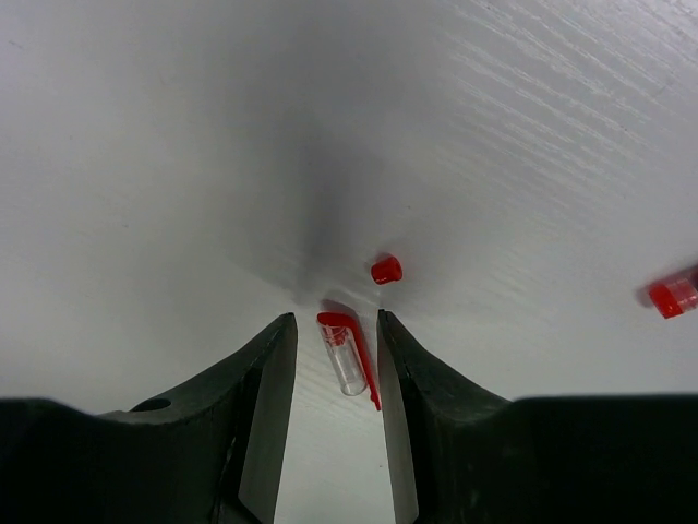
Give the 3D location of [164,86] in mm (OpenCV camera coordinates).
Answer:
(-55, -52, 126)

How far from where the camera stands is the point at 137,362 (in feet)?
0.628

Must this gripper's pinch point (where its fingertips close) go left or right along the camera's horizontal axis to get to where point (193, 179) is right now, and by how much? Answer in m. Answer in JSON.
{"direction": "left", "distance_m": 0.046}

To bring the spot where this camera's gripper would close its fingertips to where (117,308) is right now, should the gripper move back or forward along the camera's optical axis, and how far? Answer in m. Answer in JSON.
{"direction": "forward", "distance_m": 0.027}

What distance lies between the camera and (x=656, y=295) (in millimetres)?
133

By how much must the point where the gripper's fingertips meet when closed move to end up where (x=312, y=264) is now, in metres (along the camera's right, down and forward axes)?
(-0.008, -0.019, 0.001)

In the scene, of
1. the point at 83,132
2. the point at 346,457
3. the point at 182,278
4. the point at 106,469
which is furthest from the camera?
the point at 346,457

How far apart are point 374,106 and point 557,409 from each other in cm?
10.3

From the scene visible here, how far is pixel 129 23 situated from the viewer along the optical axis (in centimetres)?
11.8

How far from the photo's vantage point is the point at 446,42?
109 mm

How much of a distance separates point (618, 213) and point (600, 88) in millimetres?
37

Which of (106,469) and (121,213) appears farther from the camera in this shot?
(121,213)

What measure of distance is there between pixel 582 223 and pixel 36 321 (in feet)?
0.719

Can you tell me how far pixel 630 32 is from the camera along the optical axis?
102 millimetres

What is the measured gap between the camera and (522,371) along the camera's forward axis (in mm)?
162

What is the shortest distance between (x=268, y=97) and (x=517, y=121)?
0.070 meters

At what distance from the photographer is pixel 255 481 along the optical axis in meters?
0.084

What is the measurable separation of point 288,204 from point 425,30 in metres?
0.064

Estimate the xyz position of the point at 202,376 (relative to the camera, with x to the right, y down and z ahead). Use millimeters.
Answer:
(-32, 24, 92)

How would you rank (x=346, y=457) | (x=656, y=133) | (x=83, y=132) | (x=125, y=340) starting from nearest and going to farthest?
(x=656, y=133)
(x=83, y=132)
(x=125, y=340)
(x=346, y=457)

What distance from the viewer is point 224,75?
0.121 metres

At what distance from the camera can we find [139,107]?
0.130 m

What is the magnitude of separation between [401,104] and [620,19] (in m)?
0.055

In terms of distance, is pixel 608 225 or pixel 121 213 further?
pixel 121 213

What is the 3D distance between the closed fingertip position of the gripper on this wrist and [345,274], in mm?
16

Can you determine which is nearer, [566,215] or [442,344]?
[566,215]

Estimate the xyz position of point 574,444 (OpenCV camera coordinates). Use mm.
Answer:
(16, 13, 31)
